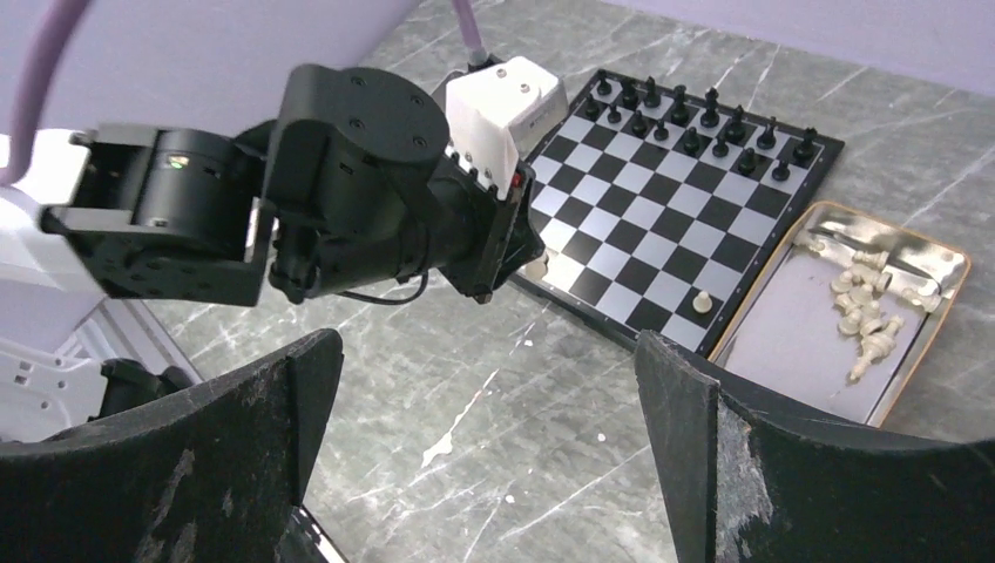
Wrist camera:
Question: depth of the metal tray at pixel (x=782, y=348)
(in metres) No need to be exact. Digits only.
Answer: 0.43

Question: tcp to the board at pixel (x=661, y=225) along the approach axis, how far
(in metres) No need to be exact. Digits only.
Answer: 0.28

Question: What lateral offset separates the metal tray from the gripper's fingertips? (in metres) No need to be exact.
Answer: right by 0.24

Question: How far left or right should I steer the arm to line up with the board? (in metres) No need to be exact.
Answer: right by 0.16

